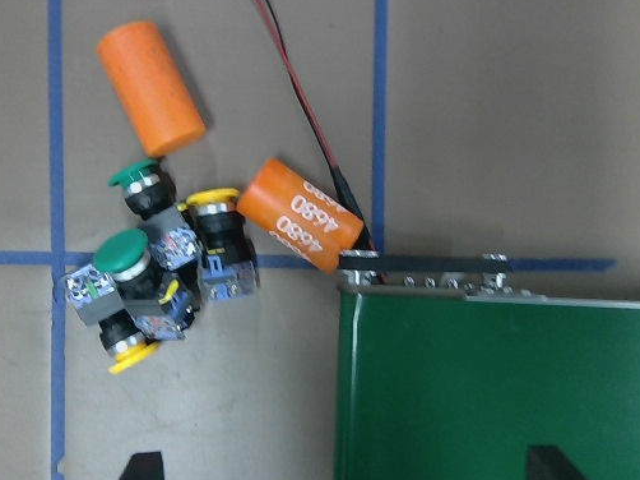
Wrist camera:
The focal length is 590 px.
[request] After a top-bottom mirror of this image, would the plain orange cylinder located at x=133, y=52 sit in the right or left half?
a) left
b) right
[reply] a)
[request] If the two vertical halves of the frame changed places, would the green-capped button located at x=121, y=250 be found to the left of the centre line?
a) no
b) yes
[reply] a)
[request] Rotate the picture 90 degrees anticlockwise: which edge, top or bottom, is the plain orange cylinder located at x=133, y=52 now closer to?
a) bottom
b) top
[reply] a)
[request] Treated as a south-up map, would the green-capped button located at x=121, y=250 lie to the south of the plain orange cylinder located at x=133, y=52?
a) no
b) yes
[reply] a)
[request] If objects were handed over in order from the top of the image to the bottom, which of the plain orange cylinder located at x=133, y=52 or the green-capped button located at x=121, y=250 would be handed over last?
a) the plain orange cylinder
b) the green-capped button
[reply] b)
